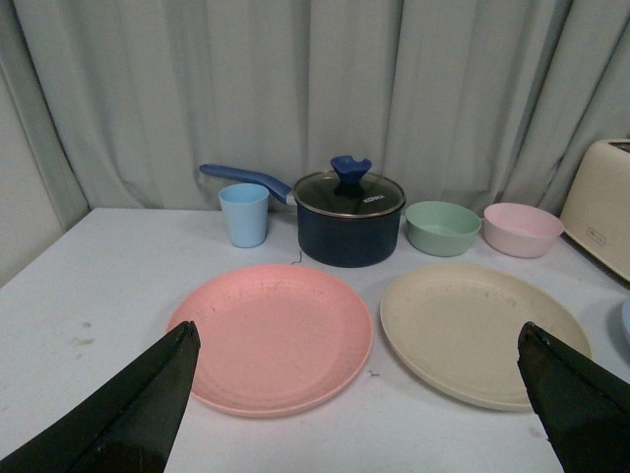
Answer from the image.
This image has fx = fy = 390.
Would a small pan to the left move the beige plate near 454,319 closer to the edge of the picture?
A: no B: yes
B
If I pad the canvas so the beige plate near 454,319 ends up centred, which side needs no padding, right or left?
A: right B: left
B
